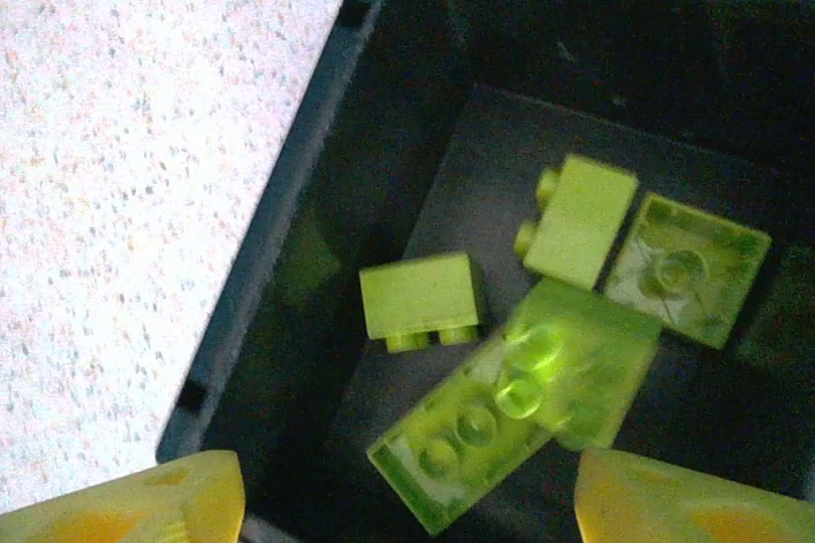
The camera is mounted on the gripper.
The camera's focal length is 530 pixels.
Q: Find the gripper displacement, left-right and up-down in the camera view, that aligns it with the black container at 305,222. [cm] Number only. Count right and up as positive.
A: (-2.2, +3.2)
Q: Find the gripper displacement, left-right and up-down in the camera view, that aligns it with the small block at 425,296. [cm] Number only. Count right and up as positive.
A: (+0.5, +0.3)
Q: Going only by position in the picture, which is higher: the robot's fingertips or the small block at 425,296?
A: the small block at 425,296
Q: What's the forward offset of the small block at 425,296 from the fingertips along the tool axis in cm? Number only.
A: 6.2
